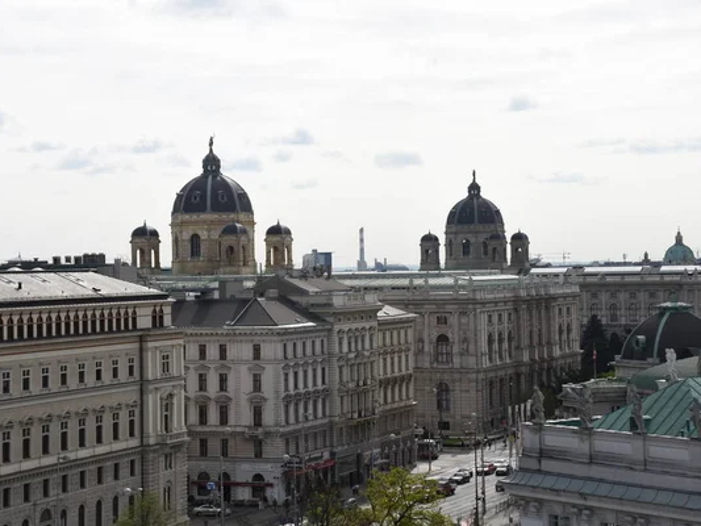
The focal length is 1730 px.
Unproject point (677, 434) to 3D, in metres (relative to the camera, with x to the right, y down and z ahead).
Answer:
(15.02, 7.87, 79.26)

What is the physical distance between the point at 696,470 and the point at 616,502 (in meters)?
4.16

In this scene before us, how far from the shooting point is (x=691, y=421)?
79.3 m

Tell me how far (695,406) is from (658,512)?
16.3ft

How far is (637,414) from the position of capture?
78805 mm

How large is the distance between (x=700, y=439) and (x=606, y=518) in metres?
6.29

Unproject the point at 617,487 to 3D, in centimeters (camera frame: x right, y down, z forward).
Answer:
(1221, 1025, 7899)

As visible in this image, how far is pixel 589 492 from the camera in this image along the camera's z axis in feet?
261

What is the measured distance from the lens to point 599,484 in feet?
262

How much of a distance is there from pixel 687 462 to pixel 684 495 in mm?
1532

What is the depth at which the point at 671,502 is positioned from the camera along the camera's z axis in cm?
7606

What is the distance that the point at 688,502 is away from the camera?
7563 centimetres

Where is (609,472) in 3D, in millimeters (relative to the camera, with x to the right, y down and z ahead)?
(11977, 9697, 79858)

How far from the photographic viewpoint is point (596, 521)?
262 feet

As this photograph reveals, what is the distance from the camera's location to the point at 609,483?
7955cm

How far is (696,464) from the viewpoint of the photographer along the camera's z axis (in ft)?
251
